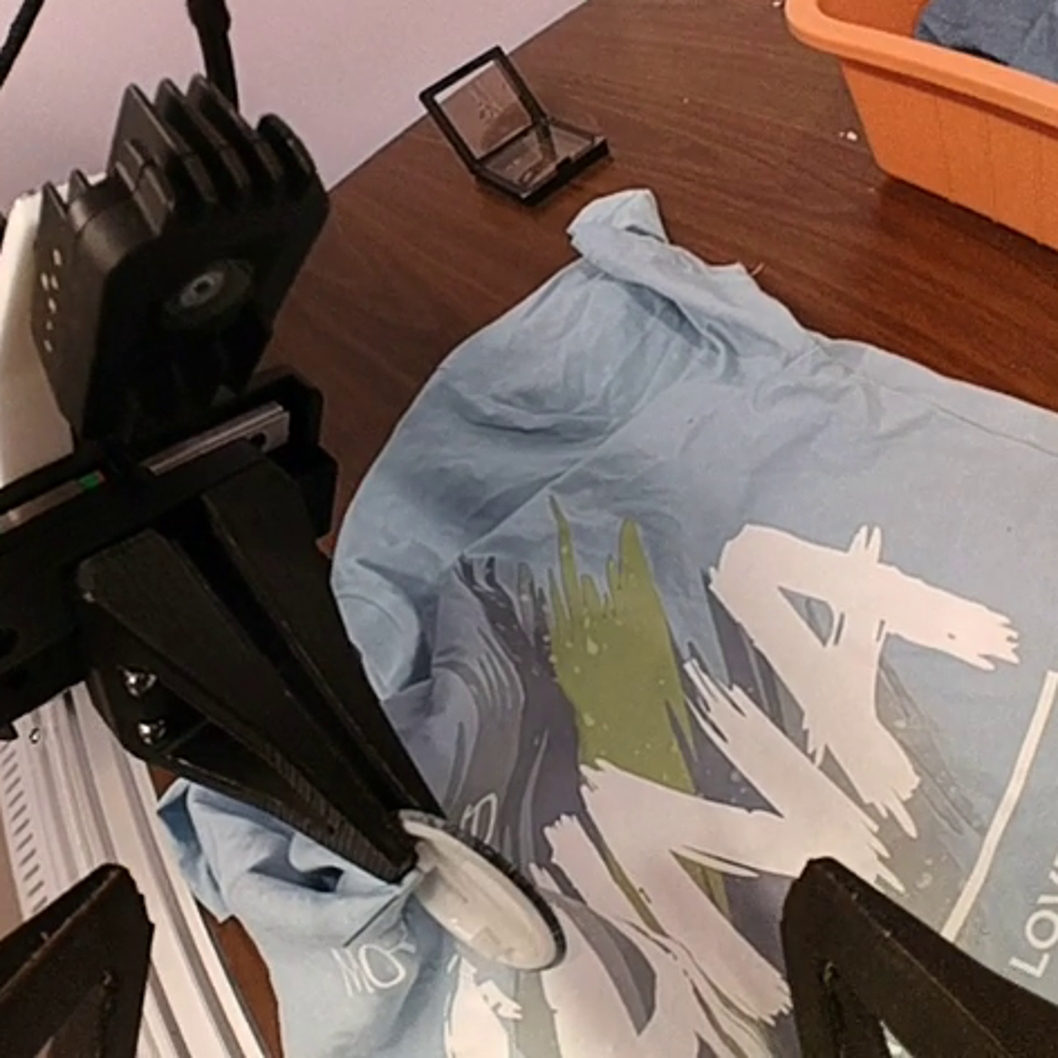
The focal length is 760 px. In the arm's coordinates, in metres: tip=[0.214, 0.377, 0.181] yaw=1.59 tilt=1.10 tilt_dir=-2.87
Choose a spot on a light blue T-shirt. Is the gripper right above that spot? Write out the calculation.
Light blue T-shirt: at (725, 597)
Spot straight below the gripper: (567, 937)
Gap right in the image ≈ 0.029 m
Gap up in the image ≈ 0.124 m
Image right, in the arm's axes = (cos(yaw), sin(yaw)) = (cos(1.59), sin(1.59)) = (-0.019, 1.000)
Image up, in the arm's axes = (-sin(yaw), cos(yaw)) = (-1.000, -0.019)
Move = gap right * image right + gap up * image up = 0.029 * (-0.019, 1.000) + 0.124 * (-1.000, -0.019) = (-0.125, 0.027) m
Goal = tip + move = (0.214, 0.377) + (-0.125, 0.027) = (0.089, 0.404) m
Length of the move = sqrt((-0.125)^2 + 0.027^2) = 0.128 m
Lined up (within 0.02 m)? 0.128 >= 0.02, so no
